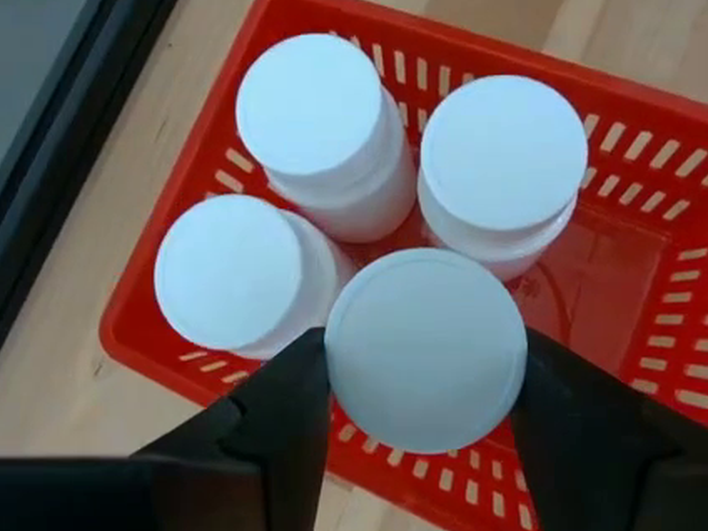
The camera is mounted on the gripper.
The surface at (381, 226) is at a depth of 0.165 m.
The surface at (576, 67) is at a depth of 0.127 m.
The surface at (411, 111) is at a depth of 0.165 m.
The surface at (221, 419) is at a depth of 0.069 m.
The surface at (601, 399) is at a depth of 0.075 m.
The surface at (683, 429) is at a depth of 0.065 m.
